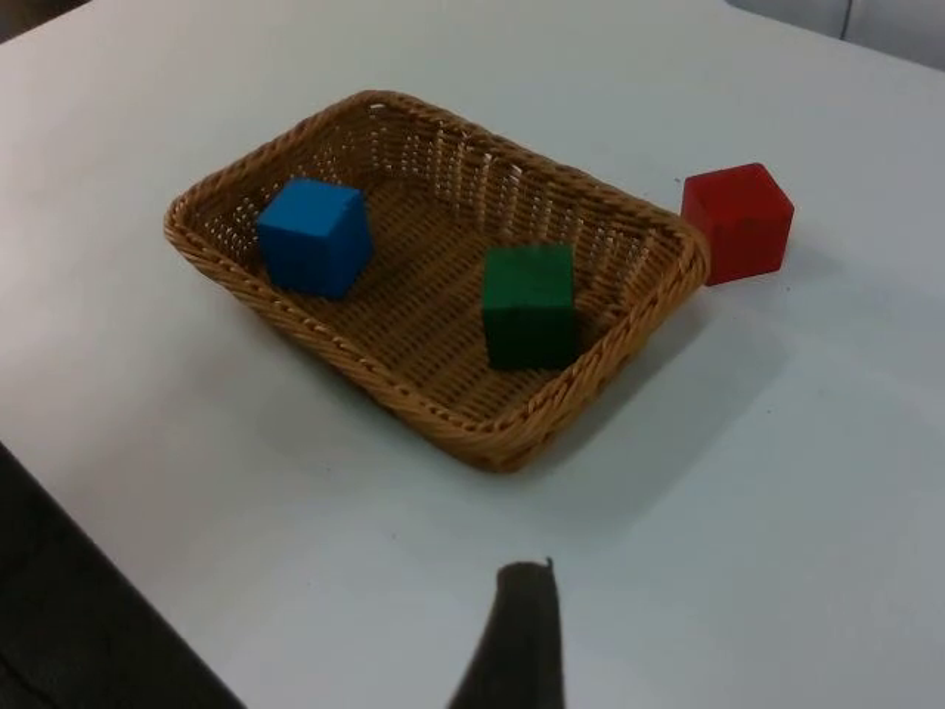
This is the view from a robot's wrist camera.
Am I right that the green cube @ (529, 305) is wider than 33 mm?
Yep
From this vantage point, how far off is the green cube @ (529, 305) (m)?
The depth of the green cube @ (529, 305) is 0.469 m.
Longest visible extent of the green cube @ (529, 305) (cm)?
Physically, the green cube @ (529, 305) is about 7.0 cm in length.
